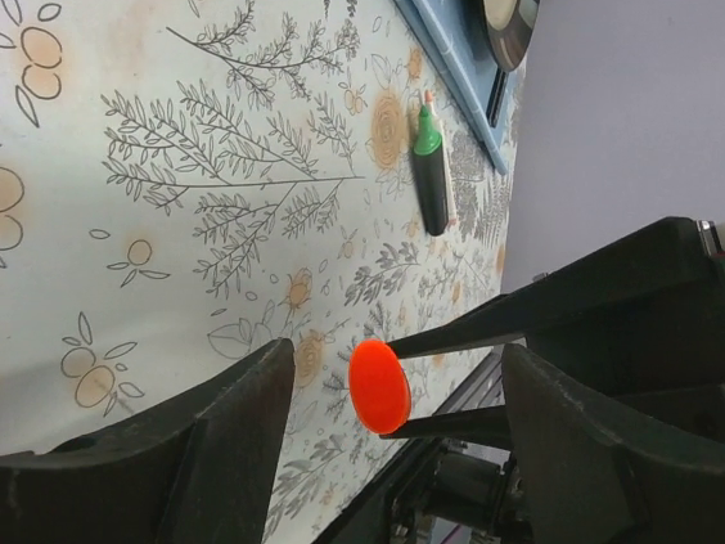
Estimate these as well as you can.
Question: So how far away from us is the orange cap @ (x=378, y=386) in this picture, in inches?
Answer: 6.3 in

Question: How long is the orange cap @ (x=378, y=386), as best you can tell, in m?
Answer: 0.031 m

